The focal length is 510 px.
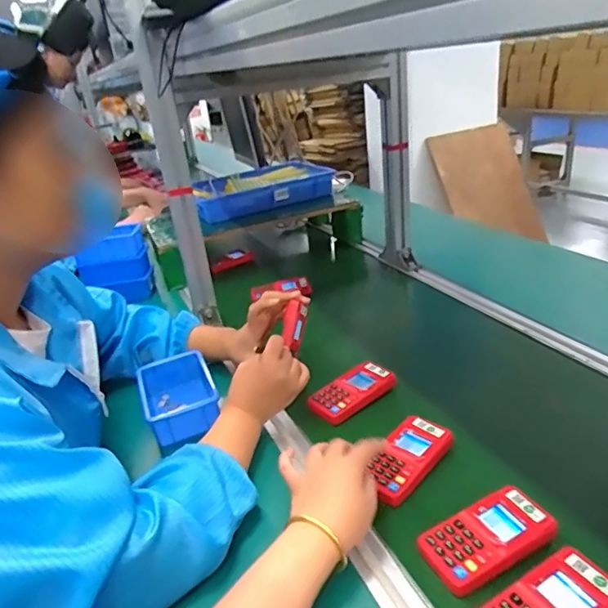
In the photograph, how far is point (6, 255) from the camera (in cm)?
48.6

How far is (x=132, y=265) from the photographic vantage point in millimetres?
1054

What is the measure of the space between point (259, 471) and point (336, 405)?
14.1 centimetres

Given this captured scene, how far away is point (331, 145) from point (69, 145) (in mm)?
2298

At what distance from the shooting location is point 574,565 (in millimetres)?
444

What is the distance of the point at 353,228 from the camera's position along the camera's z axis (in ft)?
4.095

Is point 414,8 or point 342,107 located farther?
point 342,107

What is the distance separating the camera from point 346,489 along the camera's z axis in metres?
0.488

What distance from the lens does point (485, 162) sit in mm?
2477

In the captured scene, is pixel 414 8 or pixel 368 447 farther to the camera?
pixel 414 8

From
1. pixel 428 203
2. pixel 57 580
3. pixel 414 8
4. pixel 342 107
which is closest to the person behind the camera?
pixel 57 580

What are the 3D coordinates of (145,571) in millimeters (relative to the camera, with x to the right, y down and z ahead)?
(-139, 234, 451)

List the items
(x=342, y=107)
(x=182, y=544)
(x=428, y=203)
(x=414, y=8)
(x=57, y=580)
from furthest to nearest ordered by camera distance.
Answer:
(x=342, y=107) → (x=428, y=203) → (x=414, y=8) → (x=182, y=544) → (x=57, y=580)

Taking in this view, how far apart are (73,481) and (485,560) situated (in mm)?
367

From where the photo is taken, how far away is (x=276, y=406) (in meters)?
0.650

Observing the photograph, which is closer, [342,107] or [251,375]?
[251,375]

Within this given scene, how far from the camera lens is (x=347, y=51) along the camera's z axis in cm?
89.7

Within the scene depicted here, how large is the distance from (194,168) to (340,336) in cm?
179.1

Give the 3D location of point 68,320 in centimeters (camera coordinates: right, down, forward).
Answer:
(-28.9, 2.1, 63.2)

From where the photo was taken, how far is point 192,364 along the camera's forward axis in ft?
2.586

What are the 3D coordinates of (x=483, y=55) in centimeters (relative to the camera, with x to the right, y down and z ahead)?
(74.6, -103.5, 214.1)

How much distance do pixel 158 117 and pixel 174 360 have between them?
37.9 centimetres

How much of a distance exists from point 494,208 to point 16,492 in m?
2.483
